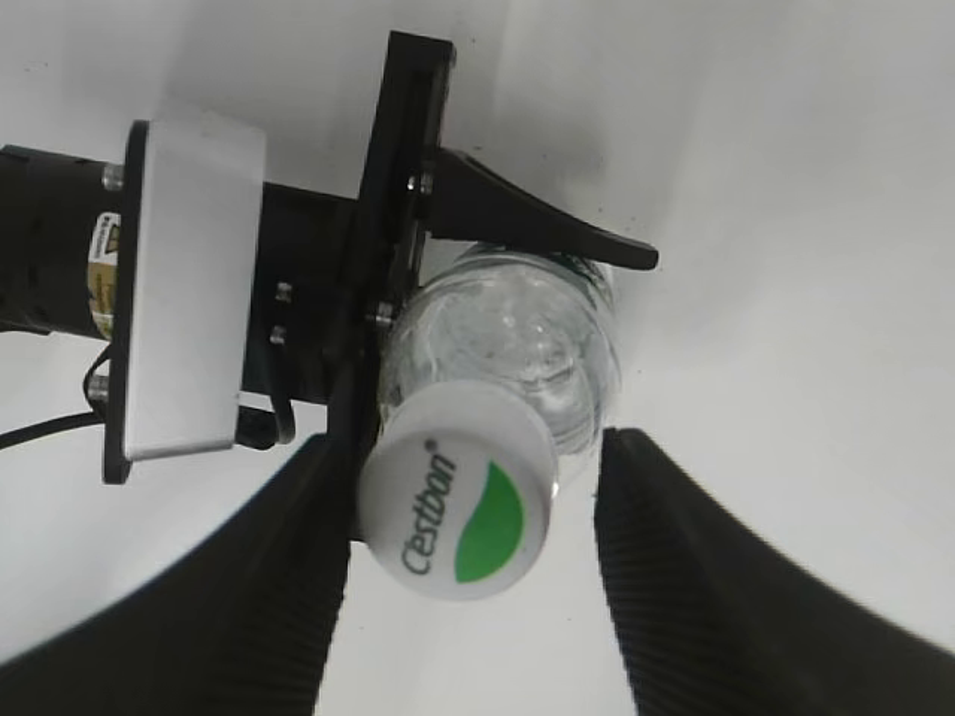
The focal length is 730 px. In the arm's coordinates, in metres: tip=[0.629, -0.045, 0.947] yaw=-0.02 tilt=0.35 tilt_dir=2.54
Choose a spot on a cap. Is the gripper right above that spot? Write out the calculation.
Cap: at (455, 509)
Where the gripper would land: (474, 484)
Error right in the image ≈ 0.003 m
Error up in the image ≈ 0.005 m (measured parallel to the ground, though from here the point appears below the landing spot)
Image right, in the arm's axes = (cos(yaw), sin(yaw)) = (cos(-0.02), sin(-0.02)) = (1.000, -0.020)
Image up, in the arm's axes = (-sin(yaw), cos(yaw)) = (0.020, 1.000)
Move = error right * image right + error up * image up = 0.003 * (1.000, -0.020) + 0.005 * (0.020, 1.000) = (0.003, 0.005) m
Goal = tip + move = (0.629, -0.045) + (0.003, 0.005) = (0.632, -0.040) m
Distance to move = sqrt(0.003^2 + 0.005^2) = 0.006 m
Lined up (within 0.02 m)? 0.006 < 0.02, so yes
